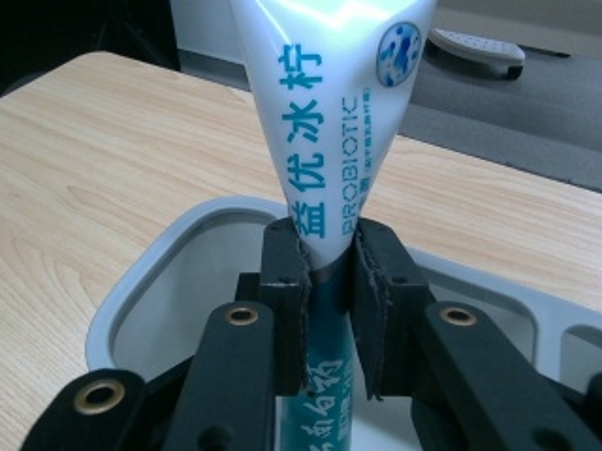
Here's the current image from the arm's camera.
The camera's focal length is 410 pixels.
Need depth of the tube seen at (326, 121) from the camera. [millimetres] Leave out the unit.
75
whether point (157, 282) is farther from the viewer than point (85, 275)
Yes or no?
No
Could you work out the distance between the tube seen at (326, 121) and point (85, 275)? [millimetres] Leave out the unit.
234
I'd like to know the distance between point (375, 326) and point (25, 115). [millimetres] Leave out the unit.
420
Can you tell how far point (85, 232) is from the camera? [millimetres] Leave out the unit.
279
